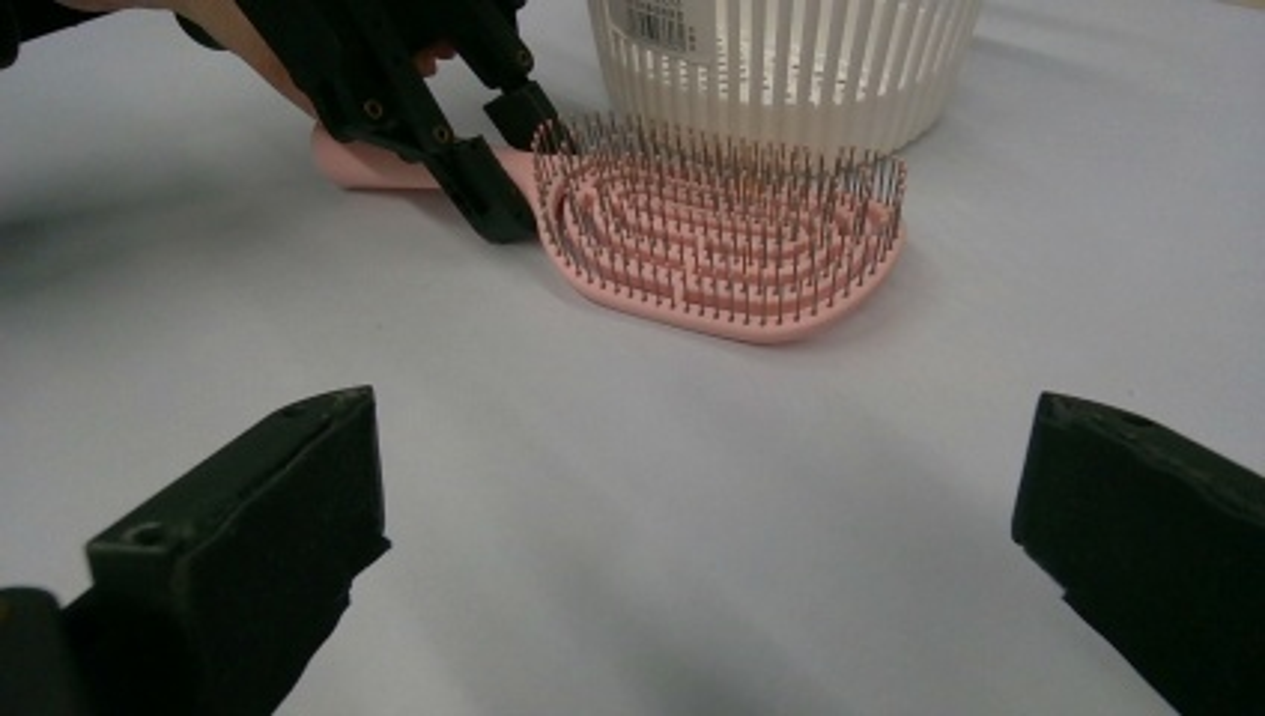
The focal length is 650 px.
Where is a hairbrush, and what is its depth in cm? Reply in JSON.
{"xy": [726, 237], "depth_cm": 20.4}
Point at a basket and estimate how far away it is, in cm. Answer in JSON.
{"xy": [824, 76], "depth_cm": 21.0}
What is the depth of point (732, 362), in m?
0.19
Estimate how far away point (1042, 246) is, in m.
0.21
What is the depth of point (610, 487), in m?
0.17
